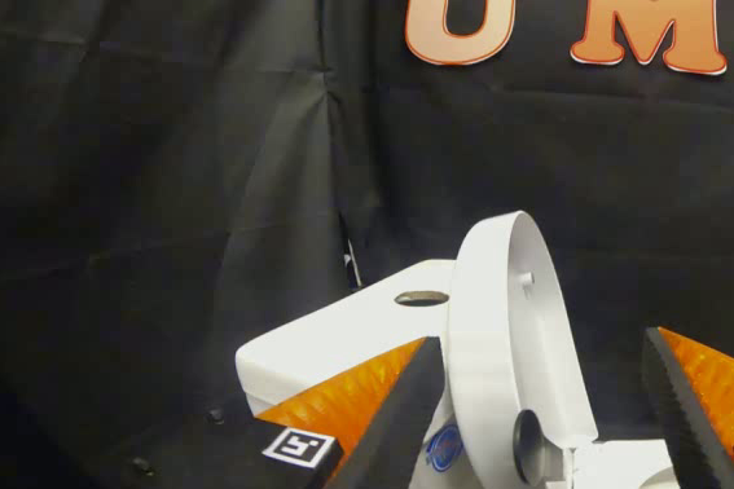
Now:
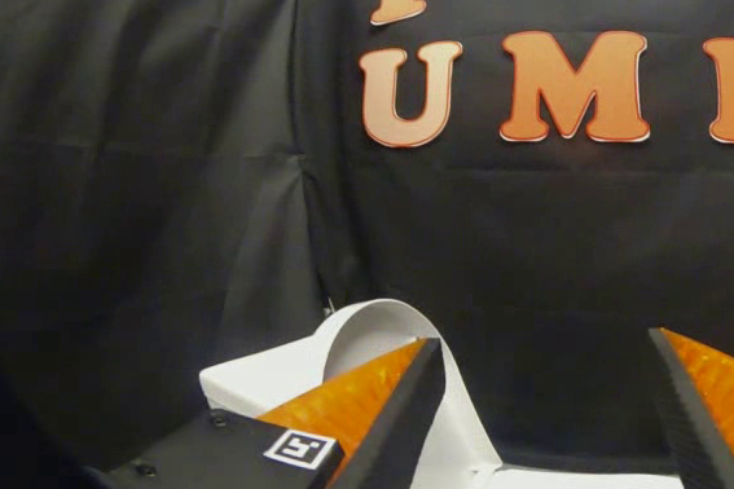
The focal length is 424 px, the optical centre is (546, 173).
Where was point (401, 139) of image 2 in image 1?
[452, 56]
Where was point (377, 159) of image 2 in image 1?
[417, 80]
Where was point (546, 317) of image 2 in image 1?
[606, 259]
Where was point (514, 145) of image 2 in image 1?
[585, 68]
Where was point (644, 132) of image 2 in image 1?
[721, 66]
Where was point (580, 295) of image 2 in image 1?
[645, 235]
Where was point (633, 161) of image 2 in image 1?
[705, 96]
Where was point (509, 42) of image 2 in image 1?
out of view
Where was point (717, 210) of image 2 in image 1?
out of view
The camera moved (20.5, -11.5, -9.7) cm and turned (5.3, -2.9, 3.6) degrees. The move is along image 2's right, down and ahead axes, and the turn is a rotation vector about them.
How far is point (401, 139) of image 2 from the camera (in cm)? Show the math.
Match in image 1: (452, 56)
Lens distortion: too large to triangulate
Depth by eye ≈ 113.4 cm
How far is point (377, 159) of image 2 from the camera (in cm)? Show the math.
Match in image 1: (417, 80)
Lens distortion: too large to triangulate
Depth by eye ≈ 115.6 cm
